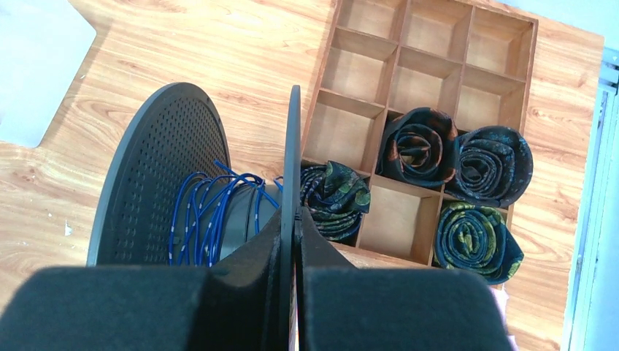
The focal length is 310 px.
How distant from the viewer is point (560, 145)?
43.4 centimetres

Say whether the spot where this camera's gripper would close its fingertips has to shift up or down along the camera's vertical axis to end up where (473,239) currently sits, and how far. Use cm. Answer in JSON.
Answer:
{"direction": "down", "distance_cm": 5.8}

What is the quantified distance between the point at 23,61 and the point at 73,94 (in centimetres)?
7.4

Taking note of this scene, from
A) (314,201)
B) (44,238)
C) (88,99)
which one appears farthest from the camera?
(88,99)

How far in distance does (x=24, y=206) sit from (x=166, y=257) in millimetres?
343

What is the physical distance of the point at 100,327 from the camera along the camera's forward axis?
3.0 cm

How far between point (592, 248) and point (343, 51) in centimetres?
46.1

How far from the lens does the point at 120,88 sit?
398mm

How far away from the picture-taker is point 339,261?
0.084m

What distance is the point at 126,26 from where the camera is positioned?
410mm

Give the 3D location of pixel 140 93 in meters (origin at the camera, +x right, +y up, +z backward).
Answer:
(-0.212, 0.102, -0.399)

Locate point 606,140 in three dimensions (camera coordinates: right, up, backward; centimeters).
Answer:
(44.9, 4.9, -46.6)

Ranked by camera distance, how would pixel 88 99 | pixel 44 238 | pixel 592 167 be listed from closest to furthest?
pixel 44 238 → pixel 88 99 → pixel 592 167

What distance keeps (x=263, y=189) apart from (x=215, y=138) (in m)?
0.059

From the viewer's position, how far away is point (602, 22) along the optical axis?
17.64 inches

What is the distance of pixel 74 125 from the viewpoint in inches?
15.20

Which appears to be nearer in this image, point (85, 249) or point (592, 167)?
point (85, 249)

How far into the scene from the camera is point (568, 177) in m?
0.428

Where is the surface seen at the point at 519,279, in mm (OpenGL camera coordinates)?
(275, -137, -401)

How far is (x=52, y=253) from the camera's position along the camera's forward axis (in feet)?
1.189

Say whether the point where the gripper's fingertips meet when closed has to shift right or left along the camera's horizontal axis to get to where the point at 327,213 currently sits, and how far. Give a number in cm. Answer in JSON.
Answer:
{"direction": "right", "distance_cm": 2.8}

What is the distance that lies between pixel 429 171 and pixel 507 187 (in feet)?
0.298

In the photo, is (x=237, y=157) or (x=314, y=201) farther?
(x=237, y=157)

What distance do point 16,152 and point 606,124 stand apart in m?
0.806

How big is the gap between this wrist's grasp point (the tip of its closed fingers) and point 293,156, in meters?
0.037

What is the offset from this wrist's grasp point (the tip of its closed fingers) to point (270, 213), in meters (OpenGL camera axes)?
(-0.013, -0.001, -0.016)

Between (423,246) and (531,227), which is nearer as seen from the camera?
(423,246)
